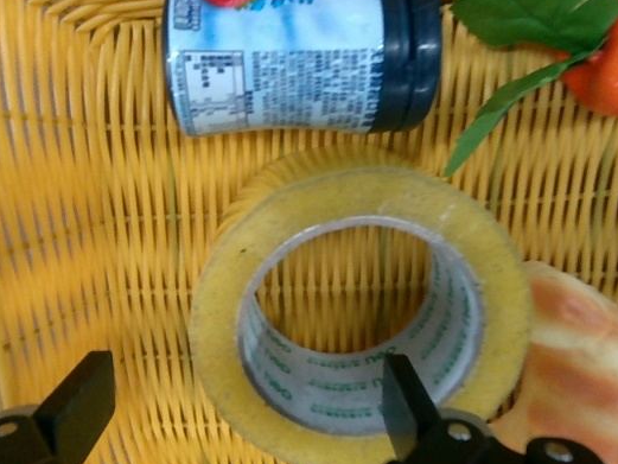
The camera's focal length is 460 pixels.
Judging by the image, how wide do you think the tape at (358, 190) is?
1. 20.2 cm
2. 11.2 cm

2

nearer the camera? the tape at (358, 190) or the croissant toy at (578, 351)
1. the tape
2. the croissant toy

1

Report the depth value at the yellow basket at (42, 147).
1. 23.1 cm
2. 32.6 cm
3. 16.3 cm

3

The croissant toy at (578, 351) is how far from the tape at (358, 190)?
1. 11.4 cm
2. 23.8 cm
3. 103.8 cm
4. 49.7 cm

1

